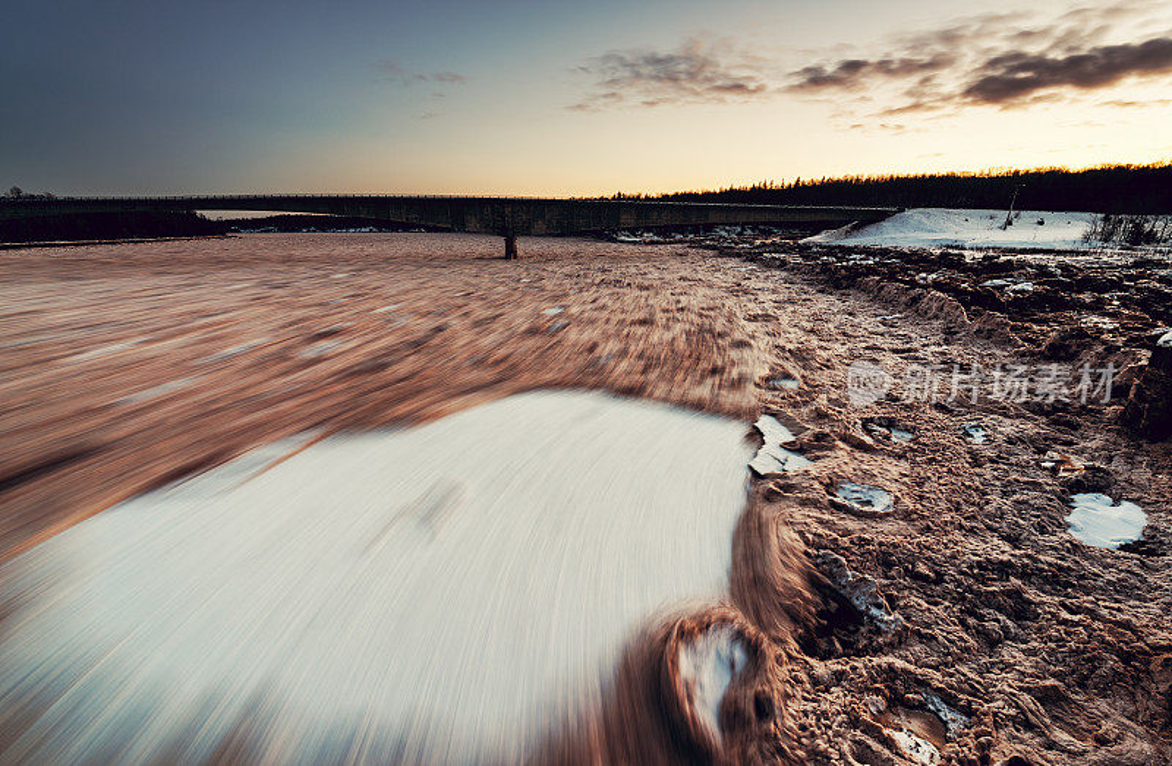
Q: how far away is the broken ice chunk @ (711, 672) from the camera in this shot
Tell me briefly.
A: Relative to the camera, the broken ice chunk @ (711, 672) sits at a depth of 2.04 m.
